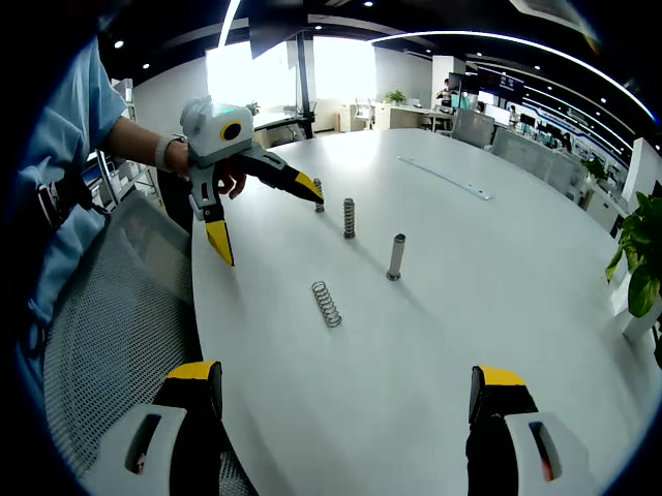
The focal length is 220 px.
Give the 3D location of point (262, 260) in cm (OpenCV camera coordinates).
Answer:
(-10.7, -0.3, 28.6)

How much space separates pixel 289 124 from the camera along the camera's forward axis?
2.920 feet

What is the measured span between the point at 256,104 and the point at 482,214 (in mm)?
3983

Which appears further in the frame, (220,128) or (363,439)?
(220,128)

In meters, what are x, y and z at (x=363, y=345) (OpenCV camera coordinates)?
(0.022, 0.078, 0.196)

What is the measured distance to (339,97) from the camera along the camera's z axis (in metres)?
3.75

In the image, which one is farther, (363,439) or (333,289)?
(333,289)

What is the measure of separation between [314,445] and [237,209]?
1.368 feet

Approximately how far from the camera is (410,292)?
0.24m

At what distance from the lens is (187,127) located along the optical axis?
0.16m

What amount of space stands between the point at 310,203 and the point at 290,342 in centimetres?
27.2

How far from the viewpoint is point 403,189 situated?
425 millimetres

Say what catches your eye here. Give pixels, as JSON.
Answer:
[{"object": "end pin", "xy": [320, 209]}]

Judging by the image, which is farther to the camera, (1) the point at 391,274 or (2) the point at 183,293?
(2) the point at 183,293

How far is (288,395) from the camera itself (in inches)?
6.35

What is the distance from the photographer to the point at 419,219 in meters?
0.34

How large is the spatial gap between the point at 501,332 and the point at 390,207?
0.27m

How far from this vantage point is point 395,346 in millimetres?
192
